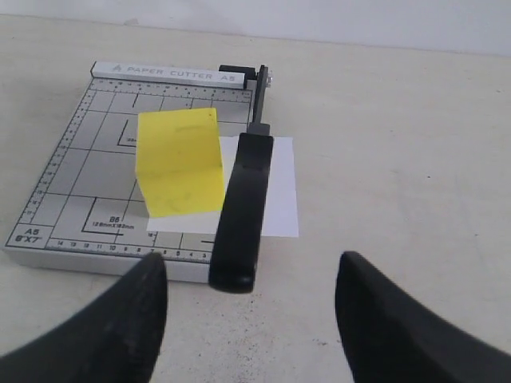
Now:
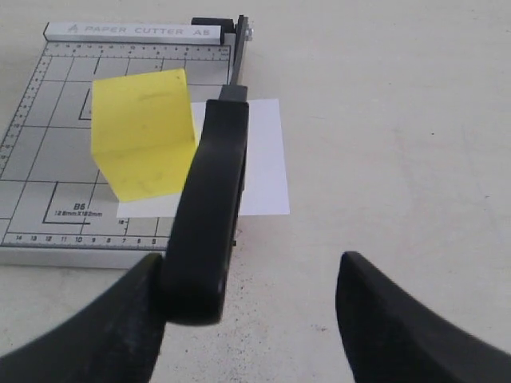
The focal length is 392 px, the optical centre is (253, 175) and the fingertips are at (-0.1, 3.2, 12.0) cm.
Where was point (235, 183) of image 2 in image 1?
[263, 197]
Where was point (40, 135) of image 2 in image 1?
[83, 156]
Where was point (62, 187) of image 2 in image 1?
[100, 201]
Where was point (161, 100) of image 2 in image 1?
[195, 132]
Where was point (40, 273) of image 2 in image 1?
[72, 277]
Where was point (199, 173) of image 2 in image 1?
[235, 188]
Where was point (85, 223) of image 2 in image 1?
[118, 233]
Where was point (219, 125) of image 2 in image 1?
[250, 152]
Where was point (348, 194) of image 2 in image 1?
[351, 224]
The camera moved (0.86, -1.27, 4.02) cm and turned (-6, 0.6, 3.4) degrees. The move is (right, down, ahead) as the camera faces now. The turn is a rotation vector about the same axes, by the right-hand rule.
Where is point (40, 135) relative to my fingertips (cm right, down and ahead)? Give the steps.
Match in image 1: (83, 156)
Lens distortion: small
With the camera's turn undone = (83, 156) rotated by (6, -0.6, -3.4) degrees = (74, 125)
Shift in x = 74 − 40 = 34 px
Pixels from centre = 74 − 253 = -179 px
Depth = (focal length × move right − pixels from centre × move ahead) ÷ shift = (392 × 0.86 − (-179) × 4.02) ÷ 34 = (337.12 − (-719.58)) ÷ 34 = 1056.7 ÷ 34 = 31.1 cm
Right of the camera ≈ -16.7 cm
Down from the camera ≈ -3.1 cm
Offset = (right, down, depth) − fingertips = (-16.7, -3.1, 31.1) − (-0.1, 3.2, 12.0) = (-16.6, -6.3, 19.1) cm
Between the fingers? no
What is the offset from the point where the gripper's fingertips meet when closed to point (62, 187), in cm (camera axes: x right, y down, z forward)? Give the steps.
Match in image 1: (100, 201)
Lens distortion: small
With the camera's turn undone = (100, 201) rotated by (6, -0.6, -3.4) degrees = (96, 169)
Shift in x = 96 − 62 = 34 px
Pixels from centre = 96 − 253 = -157 px
Depth = (focal length × move right − pixels from centre × move ahead) ÷ shift = (392 × 0.86 − (-157) × 4.02) ÷ 34 = (337.12 − (-631.14)) ÷ 34 = 968.26 ÷ 34 = 28.5 cm
Right of the camera ≈ -13.7 cm
Down from the camera ≈ 0.9 cm
Offset = (right, down, depth) − fingertips = (-13.7, 0.9, 28.5) − (-0.1, 3.2, 12.0) = (-13.6, -2.3, 16.5) cm
Between the fingers? no
